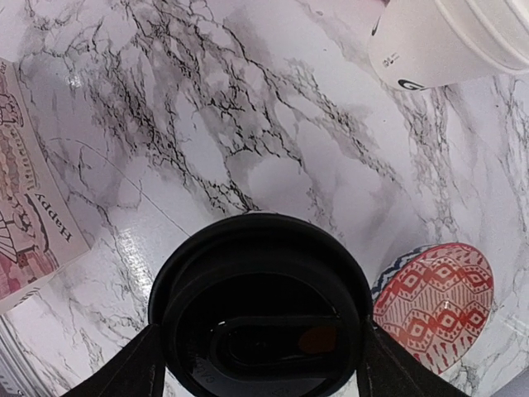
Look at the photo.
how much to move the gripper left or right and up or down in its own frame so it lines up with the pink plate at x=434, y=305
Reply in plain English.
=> Go 0.153 m right and 0.087 m down.
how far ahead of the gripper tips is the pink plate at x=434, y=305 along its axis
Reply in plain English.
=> Something like 0.080 m.
